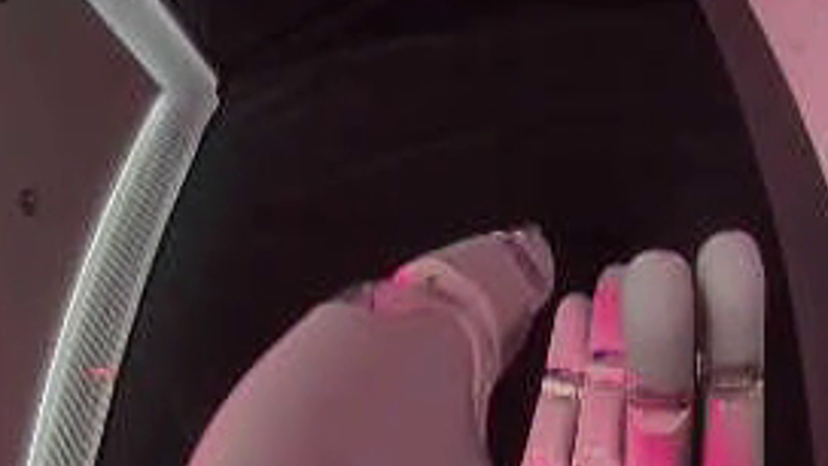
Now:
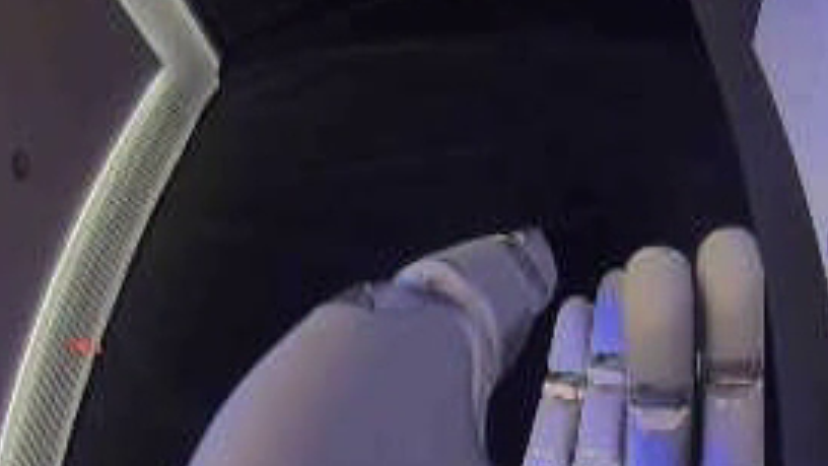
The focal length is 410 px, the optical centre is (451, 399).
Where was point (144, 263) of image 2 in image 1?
[157, 286]
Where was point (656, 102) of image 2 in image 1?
[654, 70]
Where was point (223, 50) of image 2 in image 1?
[220, 68]
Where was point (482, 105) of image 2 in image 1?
[482, 92]
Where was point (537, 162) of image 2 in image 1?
[540, 143]
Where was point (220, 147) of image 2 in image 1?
[224, 164]
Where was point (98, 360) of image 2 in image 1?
[119, 386]
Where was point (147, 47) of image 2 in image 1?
[145, 73]
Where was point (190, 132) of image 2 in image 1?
[193, 152]
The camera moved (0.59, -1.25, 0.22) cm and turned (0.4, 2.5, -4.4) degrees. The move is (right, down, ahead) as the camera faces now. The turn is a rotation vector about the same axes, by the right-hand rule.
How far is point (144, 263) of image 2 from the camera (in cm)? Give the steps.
Same point in image 1: (157, 286)
Lens distortion: too large to triangulate
Estimated depth ≈ 113.6 cm
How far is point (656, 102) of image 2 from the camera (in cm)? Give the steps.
Same point in image 1: (654, 70)
Lens distortion: too large to triangulate
Estimated depth ≈ 69.5 cm
